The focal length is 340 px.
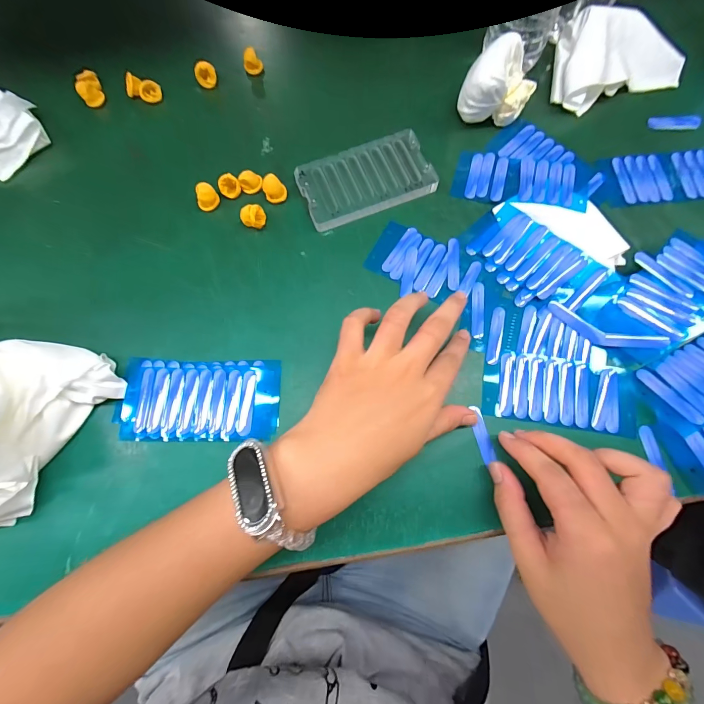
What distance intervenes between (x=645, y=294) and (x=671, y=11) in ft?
1.491

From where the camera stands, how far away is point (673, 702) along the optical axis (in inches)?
7.08

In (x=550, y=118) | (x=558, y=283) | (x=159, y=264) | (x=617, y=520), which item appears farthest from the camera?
(x=550, y=118)

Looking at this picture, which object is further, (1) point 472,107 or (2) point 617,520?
(1) point 472,107

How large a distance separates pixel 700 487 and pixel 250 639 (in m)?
0.411

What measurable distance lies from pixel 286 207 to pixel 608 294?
292 millimetres

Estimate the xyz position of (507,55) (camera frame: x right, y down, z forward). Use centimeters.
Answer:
(13.5, -25.8, 29.3)

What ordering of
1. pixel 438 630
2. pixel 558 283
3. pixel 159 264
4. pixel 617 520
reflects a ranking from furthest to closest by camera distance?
pixel 438 630, pixel 159 264, pixel 558 283, pixel 617 520

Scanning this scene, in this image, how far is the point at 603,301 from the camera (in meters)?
0.277

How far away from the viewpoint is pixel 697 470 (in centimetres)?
24.6

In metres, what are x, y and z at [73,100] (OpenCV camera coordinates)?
(-0.302, -0.273, 0.365)

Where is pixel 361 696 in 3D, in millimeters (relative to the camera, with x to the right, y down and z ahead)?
(8, 268, 262)

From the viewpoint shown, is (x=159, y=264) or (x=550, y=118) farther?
(x=550, y=118)

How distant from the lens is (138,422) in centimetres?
26.5

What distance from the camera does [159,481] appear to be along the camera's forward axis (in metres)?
0.259

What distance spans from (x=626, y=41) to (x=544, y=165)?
15.5 centimetres

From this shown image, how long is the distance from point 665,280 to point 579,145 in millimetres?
165

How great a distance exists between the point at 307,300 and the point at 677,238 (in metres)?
0.317

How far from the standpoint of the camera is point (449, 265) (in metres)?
0.301

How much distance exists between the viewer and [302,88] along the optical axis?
0.369 meters

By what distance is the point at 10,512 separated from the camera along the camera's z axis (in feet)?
0.777

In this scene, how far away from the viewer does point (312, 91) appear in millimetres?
369
